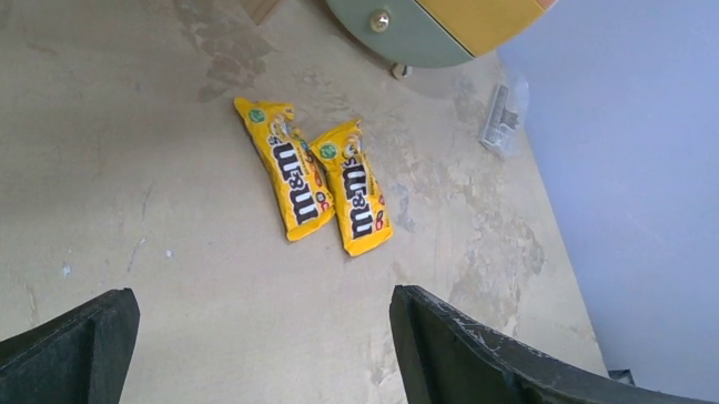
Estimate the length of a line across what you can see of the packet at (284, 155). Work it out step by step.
Physical span ≈ 12.4 cm
Endpoints: (263, 101), (315, 230)
Span in the image = √((315 - 263)² + (230 - 101)²) = 139 px
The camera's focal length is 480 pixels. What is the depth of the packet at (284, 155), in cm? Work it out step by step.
Depth = focal length · physical span / span in the image = 480 · 12.4 / 139 = 42.8 cm
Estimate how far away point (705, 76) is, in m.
0.60
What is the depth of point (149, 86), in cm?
38.1
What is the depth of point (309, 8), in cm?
53.1
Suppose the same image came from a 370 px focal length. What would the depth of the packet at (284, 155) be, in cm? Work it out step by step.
Depth = focal length · physical span / span in the image = 370 · 12.4 / 139 = 33.0 cm
